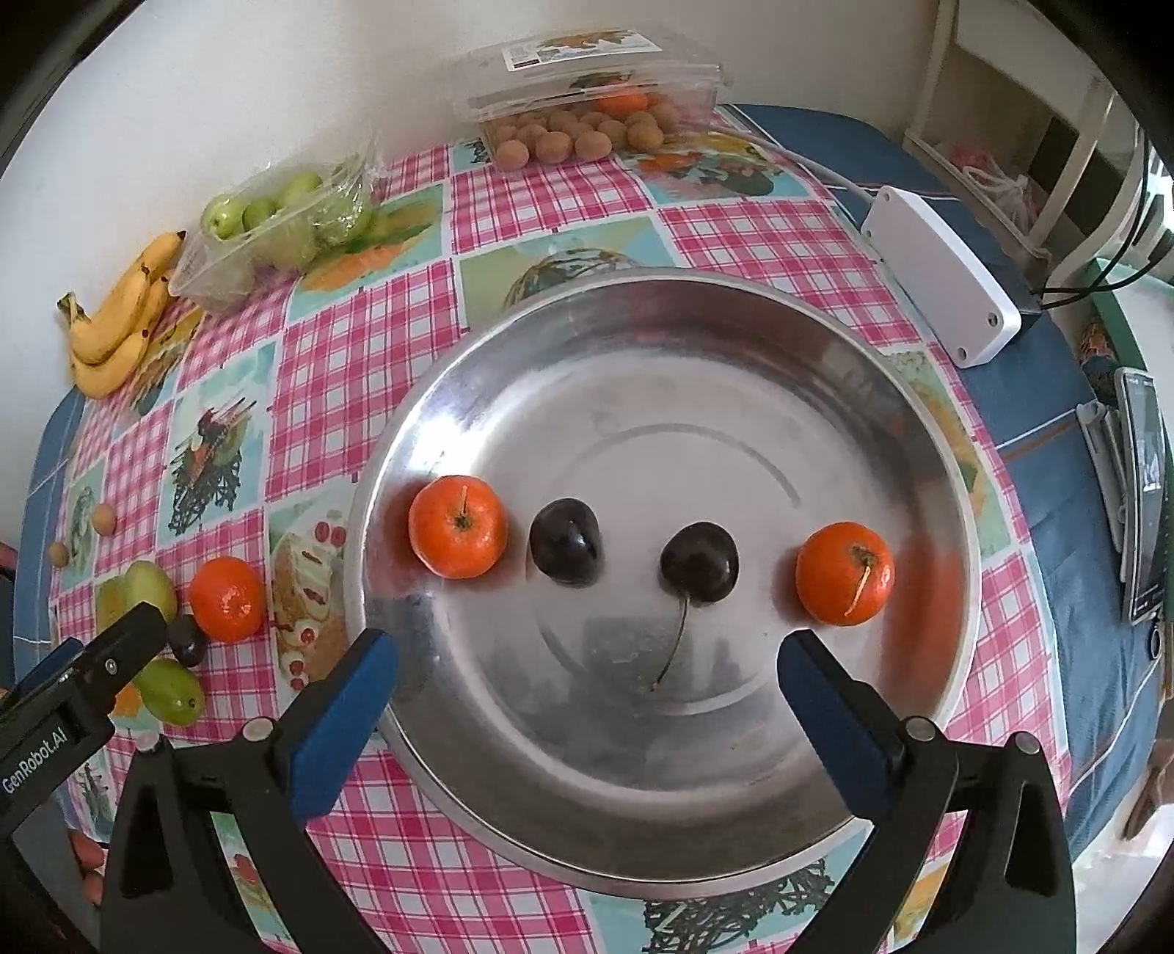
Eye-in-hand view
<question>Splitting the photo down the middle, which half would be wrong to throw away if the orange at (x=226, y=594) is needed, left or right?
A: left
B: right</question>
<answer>A: left</answer>
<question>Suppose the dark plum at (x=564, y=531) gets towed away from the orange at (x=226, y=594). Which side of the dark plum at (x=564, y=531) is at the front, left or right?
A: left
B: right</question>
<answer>B: right</answer>
